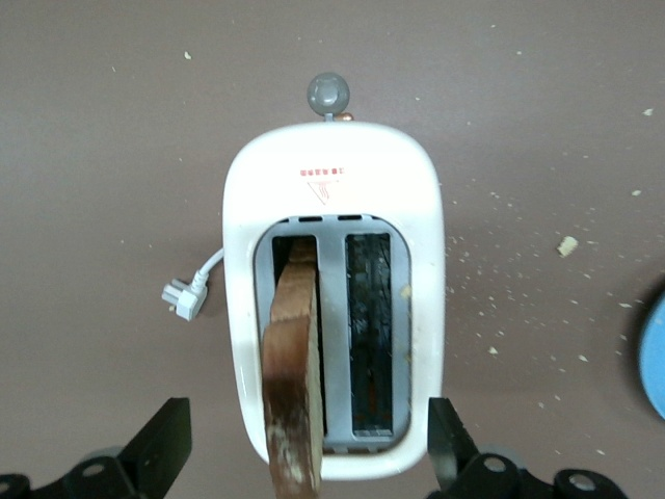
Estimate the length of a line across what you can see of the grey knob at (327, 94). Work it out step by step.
True size ≈ 2.4 cm
Edges: (308, 94), (349, 94)
Size in the image = 349 - 308 = 41 px
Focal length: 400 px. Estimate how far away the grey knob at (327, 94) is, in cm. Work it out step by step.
Depth = focal length · true size / size in the image = 400 · 2.4 / 41 = 23.4 cm
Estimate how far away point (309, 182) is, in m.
0.216
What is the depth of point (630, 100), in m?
0.349
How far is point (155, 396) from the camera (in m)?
0.431
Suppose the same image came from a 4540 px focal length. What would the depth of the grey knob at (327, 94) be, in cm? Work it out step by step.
Depth = focal length · true size / size in the image = 4540 · 2.4 / 41 = 265.8 cm
